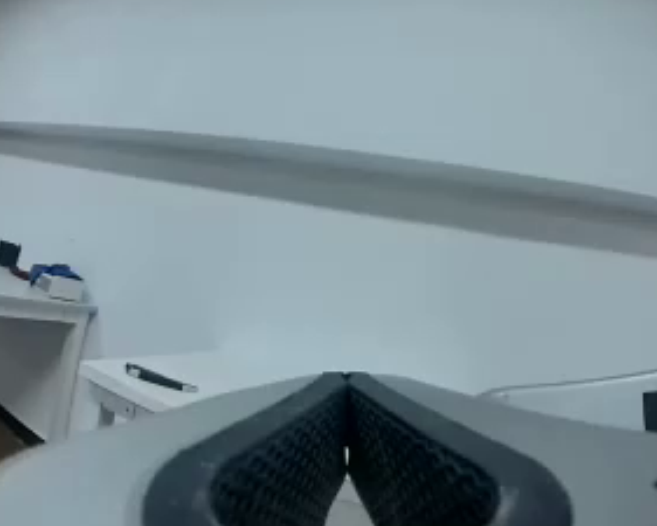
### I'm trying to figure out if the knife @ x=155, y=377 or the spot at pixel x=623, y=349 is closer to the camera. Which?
the knife @ x=155, y=377

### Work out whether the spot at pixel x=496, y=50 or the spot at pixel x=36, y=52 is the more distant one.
the spot at pixel x=36, y=52

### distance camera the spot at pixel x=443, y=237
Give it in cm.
roughly 116.3 centimetres

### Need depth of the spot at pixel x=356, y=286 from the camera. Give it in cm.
roughly 119.1 centimetres

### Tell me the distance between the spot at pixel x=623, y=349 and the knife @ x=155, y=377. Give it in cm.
roughly 137.5 centimetres

